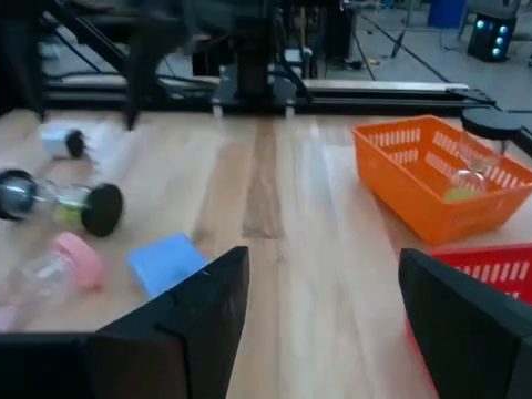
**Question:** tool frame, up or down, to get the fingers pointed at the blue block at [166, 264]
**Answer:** Move down.

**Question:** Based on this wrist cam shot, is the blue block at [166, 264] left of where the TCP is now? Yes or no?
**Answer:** Yes

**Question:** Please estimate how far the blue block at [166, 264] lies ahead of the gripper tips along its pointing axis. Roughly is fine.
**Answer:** 5 inches more.

